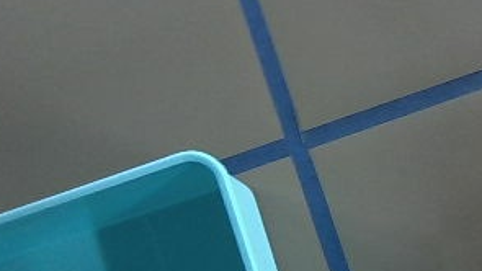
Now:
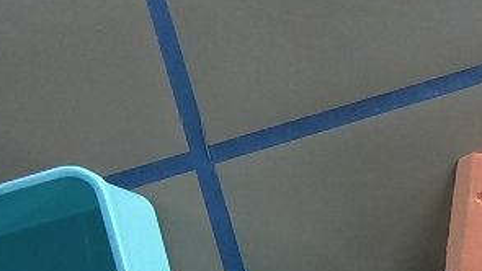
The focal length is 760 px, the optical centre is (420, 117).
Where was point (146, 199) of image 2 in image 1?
[246, 187]
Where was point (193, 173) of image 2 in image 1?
[289, 160]
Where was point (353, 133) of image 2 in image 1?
[444, 113]
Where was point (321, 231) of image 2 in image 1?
[416, 211]
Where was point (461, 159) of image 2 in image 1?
out of view
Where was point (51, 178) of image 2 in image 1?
[171, 164]
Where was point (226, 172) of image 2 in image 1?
[320, 157]
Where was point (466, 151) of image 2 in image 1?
out of view
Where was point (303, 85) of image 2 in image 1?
[391, 68]
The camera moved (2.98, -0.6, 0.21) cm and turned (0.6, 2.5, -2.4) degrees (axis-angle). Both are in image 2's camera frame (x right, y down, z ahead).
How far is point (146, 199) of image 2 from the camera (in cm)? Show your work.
Match in image 1: (246, 187)
Lens distortion: small
With the camera's turn undone = (246, 187) rotated by (-0.6, -2.5, 2.4) degrees = (208, 188)
Disparity in x = 208 - 146 = 62 px
Pixels from centre = 208 - 420 = -212 px
Depth = (focal length * move right - pixels from centre * move ahead) / disparity = (760 * 2.98 - (-212) * 0.21) / 62 = (2264.8 - (-44.52)) / 62 = 2309.32 / 62 = 37.2 cm
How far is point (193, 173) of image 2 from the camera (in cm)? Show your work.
Match in image 1: (289, 160)
Lens distortion: small
With the camera's turn undone = (289, 160) rotated by (-0.6, -2.5, 2.4) degrees = (253, 162)
Disparity in x = 253 - 193 = 60 px
Pixels from centre = 253 - 420 = -167 px
Depth = (focal length * move right - pixels from centre * move ahead) / disparity = (760 * 2.98 - (-167) * 0.21) / 60 = (2264.8 - (-35.07)) / 60 = 2299.87 / 60 = 38.3 cm
